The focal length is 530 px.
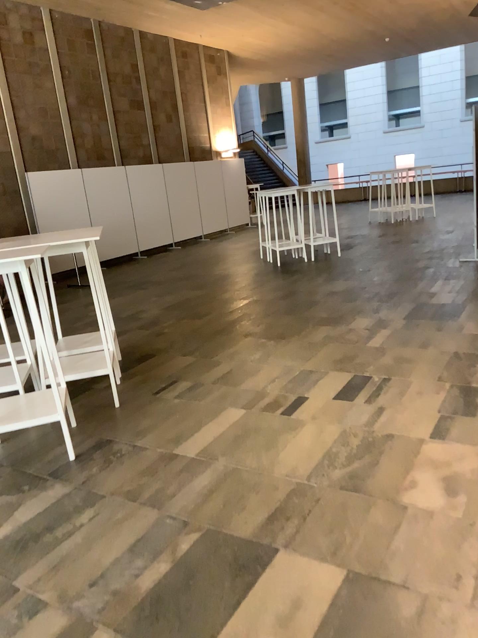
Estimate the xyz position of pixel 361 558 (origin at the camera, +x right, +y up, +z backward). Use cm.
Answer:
(47, -93, -201)

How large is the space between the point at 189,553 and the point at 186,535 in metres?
0.11

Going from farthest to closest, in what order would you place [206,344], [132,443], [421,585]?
[206,344] > [132,443] > [421,585]

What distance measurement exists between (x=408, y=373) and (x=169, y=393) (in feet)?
5.49

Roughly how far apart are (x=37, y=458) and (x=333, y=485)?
67.2 inches

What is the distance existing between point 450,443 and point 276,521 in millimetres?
1037

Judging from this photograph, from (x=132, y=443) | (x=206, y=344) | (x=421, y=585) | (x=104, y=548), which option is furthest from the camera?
(x=206, y=344)

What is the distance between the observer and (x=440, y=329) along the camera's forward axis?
173 inches

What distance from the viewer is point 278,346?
452 centimetres

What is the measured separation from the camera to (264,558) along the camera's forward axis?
2068mm

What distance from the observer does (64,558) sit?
7.18 ft

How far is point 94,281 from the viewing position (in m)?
3.71

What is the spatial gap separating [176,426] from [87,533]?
103cm

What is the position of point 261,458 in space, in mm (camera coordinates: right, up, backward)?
(124, -770, -2783)

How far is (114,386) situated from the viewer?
3.85m

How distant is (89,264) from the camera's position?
3701 millimetres

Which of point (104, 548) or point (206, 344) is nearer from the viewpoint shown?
point (104, 548)

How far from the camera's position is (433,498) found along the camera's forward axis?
2299mm

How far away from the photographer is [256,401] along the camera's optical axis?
3506 millimetres

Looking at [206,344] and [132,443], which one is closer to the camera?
[132,443]

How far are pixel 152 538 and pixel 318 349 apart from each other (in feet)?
7.98

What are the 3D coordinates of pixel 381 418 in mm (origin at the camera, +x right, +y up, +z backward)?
(826, -616, -3055)
